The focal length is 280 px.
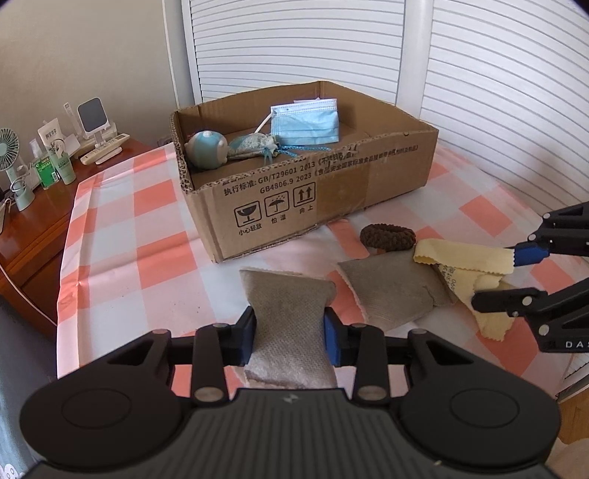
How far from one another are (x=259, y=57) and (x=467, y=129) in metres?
0.552

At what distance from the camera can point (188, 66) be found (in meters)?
0.808

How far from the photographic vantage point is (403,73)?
0.415 metres

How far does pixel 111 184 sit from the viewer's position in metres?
0.338

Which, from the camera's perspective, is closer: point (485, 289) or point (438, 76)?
point (485, 289)

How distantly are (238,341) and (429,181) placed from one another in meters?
0.311

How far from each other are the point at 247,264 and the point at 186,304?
0.202ft

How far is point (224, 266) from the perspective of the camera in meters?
0.233

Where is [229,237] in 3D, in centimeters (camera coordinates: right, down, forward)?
(-5.1, -0.2, 21.6)

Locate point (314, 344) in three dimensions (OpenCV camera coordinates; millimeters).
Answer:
(10, 51, 129)

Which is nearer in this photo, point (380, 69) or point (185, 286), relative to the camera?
point (185, 286)

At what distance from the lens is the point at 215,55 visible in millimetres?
717

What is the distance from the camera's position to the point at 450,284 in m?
0.188

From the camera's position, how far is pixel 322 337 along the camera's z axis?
13.0 centimetres

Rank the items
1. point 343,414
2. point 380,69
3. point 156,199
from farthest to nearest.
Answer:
point 380,69 → point 156,199 → point 343,414

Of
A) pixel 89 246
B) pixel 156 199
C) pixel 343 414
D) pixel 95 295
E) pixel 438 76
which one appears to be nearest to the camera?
pixel 343 414

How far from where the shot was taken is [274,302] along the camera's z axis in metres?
0.143

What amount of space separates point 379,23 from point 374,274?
50.8 centimetres

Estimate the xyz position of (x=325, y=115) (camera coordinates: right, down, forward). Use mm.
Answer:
(39, -157, 326)

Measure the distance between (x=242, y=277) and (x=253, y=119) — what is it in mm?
324

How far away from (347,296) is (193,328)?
12.0 cm

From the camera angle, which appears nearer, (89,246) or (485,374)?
(485,374)

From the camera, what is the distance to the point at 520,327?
0.561 feet
